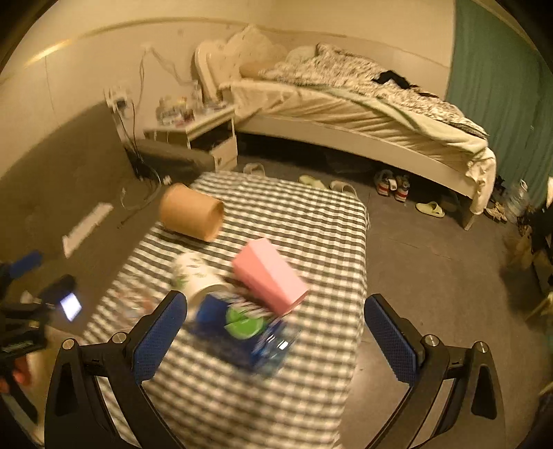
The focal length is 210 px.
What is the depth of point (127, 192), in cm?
80.0
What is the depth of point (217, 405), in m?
0.186
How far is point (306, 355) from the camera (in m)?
0.236
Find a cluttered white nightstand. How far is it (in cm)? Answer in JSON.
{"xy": [219, 136], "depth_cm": 129.3}
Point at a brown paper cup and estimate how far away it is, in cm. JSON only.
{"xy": [194, 214], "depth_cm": 31.4}
